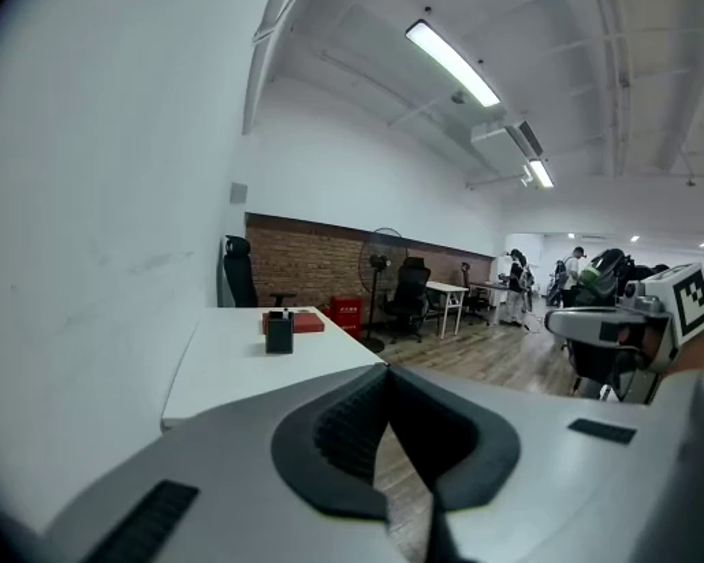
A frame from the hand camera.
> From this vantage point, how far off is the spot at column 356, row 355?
2.3 feet
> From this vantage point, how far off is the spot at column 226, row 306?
6.1 feet
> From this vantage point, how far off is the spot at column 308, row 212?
7.2 feet
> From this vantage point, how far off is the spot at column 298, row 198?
6.9 feet
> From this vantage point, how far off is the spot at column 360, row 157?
7.7 feet
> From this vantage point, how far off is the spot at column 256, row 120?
5.7 feet
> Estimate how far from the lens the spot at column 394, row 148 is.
8.3 feet
